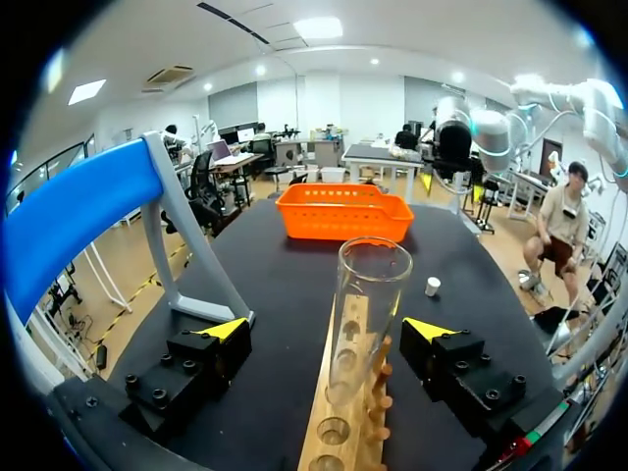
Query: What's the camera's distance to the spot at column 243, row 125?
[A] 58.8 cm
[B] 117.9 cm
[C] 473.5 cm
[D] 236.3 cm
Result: C
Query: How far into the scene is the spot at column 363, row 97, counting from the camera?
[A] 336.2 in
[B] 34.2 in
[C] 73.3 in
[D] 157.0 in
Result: D
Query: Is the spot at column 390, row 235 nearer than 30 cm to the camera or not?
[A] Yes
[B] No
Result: B
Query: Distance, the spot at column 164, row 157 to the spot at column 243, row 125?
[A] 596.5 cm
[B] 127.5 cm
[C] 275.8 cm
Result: A
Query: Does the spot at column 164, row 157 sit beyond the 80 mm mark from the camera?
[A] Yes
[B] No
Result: A
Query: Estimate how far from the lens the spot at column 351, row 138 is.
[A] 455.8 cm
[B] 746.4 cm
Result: A
